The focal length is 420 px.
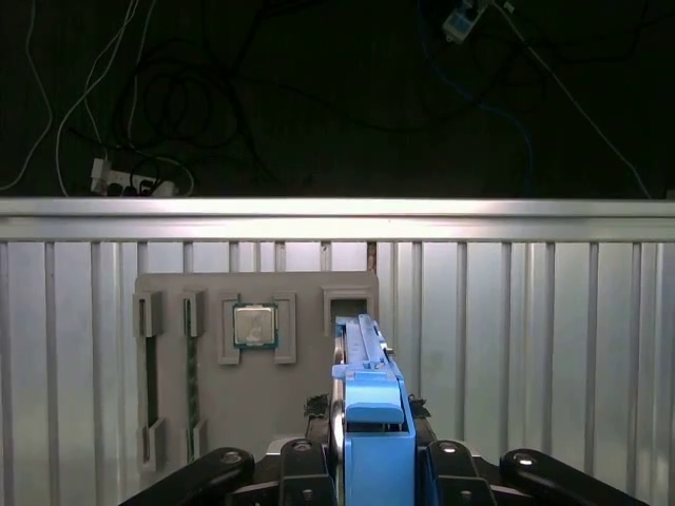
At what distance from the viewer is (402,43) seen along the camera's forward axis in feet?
3.815

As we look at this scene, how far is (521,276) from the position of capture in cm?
36.7

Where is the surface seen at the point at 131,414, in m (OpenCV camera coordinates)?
(-0.179, 0.137, 0.360)

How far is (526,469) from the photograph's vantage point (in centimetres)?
10.4

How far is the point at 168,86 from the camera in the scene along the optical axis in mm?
1156

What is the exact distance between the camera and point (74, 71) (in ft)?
3.806

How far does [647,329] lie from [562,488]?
35.5 centimetres

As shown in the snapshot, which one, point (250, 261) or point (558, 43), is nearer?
point (250, 261)

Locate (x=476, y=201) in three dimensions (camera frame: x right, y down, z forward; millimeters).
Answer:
(121, -49, 363)

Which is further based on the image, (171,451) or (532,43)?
(532,43)

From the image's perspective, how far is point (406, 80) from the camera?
116.9cm

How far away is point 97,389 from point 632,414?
18.77 inches

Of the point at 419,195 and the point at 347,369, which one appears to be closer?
the point at 347,369

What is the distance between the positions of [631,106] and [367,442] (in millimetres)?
1454

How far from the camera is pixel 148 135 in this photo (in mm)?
1160

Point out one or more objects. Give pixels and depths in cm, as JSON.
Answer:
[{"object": "ribbed table", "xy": [527, 349], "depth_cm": 36.9}, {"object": "grey tray", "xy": [254, 405], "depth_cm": 35.5}, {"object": "processor chip", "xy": [254, 326], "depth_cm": 34.1}, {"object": "disk", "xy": [368, 364], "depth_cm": 15.6}]

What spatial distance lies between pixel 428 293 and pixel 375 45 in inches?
39.79

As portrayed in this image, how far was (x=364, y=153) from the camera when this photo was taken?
117.4 cm
